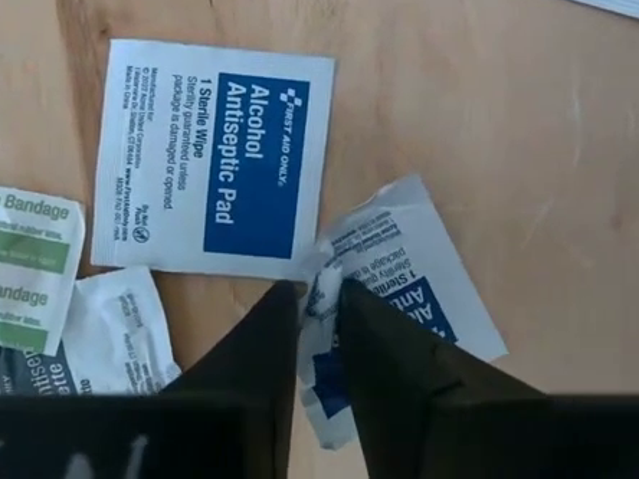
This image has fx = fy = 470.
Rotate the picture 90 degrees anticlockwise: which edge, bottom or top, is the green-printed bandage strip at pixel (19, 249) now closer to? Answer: bottom
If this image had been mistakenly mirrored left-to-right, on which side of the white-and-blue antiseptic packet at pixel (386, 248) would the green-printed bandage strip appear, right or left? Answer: right
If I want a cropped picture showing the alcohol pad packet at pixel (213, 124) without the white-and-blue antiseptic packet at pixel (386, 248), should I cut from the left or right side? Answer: right
